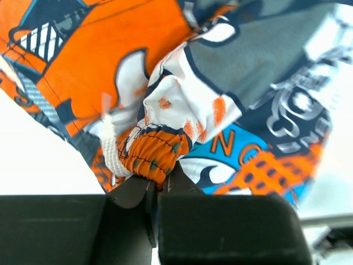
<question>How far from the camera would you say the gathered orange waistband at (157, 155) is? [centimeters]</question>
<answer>10.8 cm.</answer>
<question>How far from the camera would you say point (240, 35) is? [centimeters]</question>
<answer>14.6 cm.</answer>
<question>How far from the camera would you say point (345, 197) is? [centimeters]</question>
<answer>37.0 cm.</answer>
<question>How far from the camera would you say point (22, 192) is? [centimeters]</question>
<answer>27.2 cm.</answer>
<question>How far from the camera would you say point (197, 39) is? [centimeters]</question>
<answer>14.4 cm.</answer>
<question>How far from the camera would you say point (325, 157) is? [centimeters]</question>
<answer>29.0 cm.</answer>
